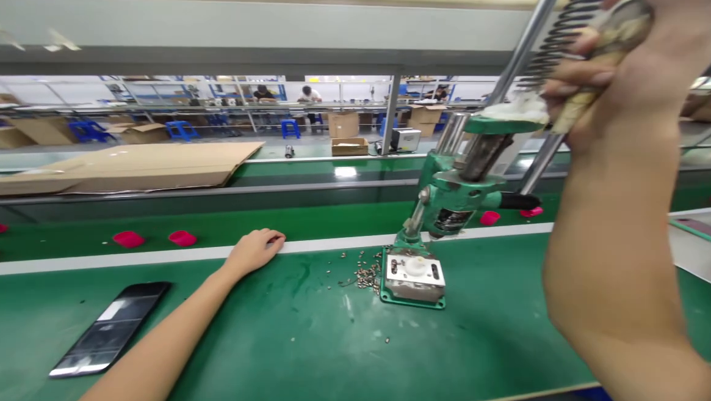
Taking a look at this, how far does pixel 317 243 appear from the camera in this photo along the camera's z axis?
1.570 feet

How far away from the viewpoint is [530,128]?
13.7 centimetres

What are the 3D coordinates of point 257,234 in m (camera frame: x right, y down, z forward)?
(-0.229, 0.104, 0.443)

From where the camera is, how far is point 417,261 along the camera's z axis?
1.111ft

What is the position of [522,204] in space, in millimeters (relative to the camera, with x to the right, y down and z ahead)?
(198, 6, 228)

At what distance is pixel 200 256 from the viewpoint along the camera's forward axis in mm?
381

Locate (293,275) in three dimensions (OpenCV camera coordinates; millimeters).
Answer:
(-127, 204, 392)

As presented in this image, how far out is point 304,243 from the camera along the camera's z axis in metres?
0.472

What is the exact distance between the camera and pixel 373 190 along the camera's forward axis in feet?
4.044

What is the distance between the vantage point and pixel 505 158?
0.318 m

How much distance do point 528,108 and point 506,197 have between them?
13.3cm

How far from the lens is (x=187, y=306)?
0.956ft

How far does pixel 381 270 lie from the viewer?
39.8 centimetres

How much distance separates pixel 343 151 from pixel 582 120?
919mm
